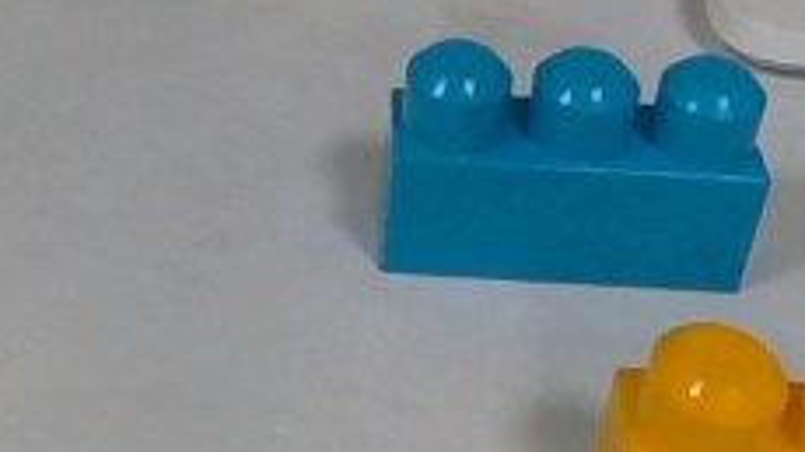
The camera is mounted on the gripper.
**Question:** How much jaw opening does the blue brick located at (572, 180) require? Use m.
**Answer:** 0.063 m

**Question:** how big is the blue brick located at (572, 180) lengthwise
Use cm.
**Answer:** 9.5 cm

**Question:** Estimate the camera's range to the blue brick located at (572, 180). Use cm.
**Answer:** 35.1 cm

